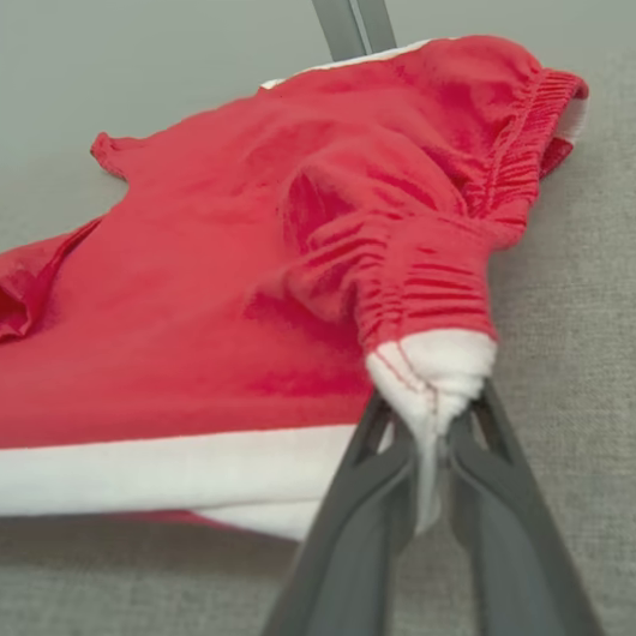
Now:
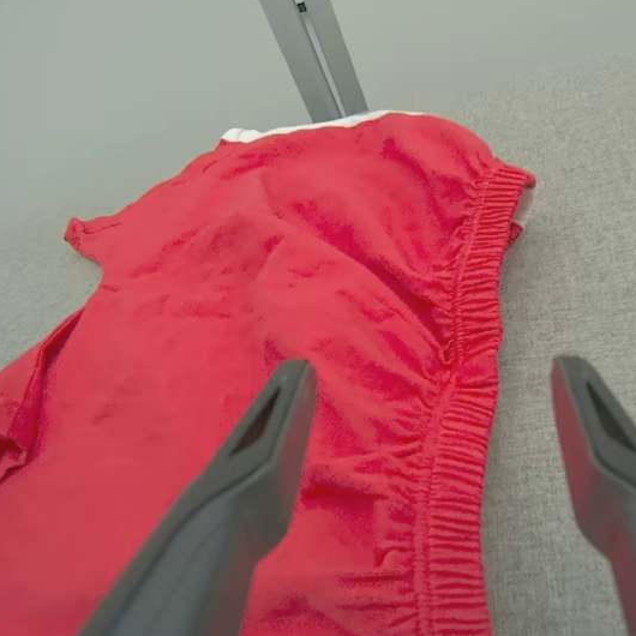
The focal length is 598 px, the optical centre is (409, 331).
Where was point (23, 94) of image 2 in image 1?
[24, 19]
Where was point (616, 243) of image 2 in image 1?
out of view
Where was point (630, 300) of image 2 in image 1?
out of view
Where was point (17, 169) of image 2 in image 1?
[19, 101]
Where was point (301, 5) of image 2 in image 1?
out of view
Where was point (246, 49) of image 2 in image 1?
out of view
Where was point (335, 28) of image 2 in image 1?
out of view
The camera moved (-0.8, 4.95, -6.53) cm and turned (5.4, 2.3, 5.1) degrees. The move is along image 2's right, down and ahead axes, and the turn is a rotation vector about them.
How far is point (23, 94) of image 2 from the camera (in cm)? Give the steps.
Same point in image 1: (24, 19)
Lens distortion: too large to triangulate
Estimated depth ≈ 77.4 cm
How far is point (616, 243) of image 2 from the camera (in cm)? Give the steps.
Same point in image 1: out of view, so can't triangulate
Estimated depth ≈ 23.2 cm
